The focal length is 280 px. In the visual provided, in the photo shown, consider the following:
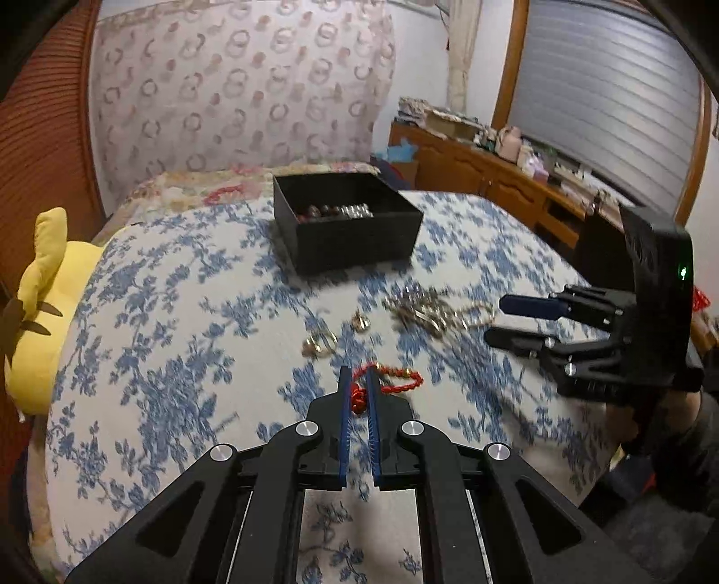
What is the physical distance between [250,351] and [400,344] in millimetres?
113

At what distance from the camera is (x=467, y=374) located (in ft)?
0.648

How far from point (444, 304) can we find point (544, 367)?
0.376 feet

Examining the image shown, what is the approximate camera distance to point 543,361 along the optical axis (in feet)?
0.475

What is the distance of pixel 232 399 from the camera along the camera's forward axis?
0.158 m

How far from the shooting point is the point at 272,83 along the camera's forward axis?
1425 millimetres

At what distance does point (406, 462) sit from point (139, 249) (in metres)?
0.359

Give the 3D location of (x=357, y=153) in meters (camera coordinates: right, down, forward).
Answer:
(-0.011, -1.277, 2.076)

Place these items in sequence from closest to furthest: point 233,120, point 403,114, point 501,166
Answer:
point 501,166
point 233,120
point 403,114

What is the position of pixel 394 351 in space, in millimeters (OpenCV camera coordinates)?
(26, 34, 206)

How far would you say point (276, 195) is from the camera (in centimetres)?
28.4

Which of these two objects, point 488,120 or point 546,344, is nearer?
point 546,344

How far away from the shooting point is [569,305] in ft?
0.583

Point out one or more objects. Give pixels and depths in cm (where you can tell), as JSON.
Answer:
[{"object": "small earring", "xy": [361, 320], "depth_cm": 21.8}, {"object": "black box", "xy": [346, 224], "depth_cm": 23.0}, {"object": "gold ring", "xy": [319, 343]}, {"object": "red cord bracelet", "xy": [397, 378]}, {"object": "yellow plush toy", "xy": [40, 305]}, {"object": "wooden cabinet", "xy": [484, 174], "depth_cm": 138.4}]

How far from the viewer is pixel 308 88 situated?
1549mm

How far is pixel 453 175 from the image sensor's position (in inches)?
62.92

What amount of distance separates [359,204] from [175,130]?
6.431ft

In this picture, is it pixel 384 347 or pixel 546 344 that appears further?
pixel 384 347
